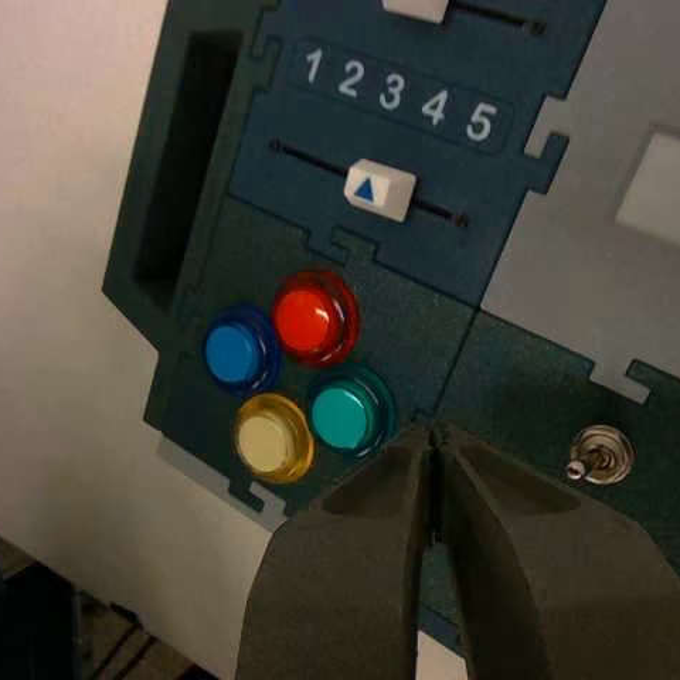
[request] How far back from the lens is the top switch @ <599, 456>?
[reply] 0.169 meters from the camera.
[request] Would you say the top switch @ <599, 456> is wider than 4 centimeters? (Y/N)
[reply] N.
